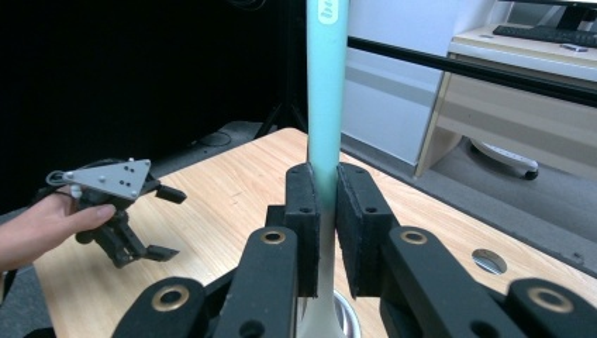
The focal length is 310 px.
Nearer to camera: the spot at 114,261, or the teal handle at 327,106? The teal handle at 327,106.
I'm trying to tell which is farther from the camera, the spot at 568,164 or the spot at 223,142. The spot at 223,142.
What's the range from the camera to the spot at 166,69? 1.41 meters.
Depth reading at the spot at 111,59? 1.22 meters.
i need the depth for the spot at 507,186 1.67 meters.
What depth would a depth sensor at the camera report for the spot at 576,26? 1.42 meters.
